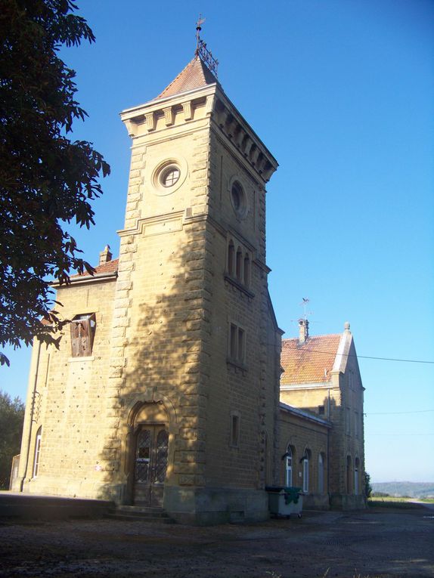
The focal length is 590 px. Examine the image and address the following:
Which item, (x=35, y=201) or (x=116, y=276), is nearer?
(x=35, y=201)

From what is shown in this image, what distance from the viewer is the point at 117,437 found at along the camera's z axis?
19984mm

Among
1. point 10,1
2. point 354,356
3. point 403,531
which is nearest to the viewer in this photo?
point 10,1

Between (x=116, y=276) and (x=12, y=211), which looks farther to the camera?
(x=116, y=276)

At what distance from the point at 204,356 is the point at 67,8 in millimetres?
10912

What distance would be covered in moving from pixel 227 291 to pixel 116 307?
4.09 meters

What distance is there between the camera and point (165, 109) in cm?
2247

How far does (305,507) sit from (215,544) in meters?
23.5

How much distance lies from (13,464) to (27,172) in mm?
20031

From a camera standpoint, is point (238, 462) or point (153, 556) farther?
point (238, 462)

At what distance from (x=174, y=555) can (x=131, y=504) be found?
29.5 ft

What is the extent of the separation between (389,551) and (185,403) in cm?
761

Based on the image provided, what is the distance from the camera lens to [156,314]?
20.5 metres

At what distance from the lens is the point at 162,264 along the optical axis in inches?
824

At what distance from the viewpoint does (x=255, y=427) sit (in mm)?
22562

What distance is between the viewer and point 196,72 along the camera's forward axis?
24422 mm

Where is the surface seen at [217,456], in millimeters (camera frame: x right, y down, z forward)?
(12, 5508, 19516)

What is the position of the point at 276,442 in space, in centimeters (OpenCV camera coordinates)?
(285, 738, 2858)

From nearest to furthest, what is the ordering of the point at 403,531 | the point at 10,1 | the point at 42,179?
the point at 10,1, the point at 42,179, the point at 403,531

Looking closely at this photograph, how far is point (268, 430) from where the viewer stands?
27844 millimetres

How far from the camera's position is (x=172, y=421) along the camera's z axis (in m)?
19.0

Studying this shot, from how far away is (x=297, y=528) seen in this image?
1977cm

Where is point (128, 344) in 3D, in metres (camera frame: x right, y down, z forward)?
(-3.07, 1.95, 20.73)
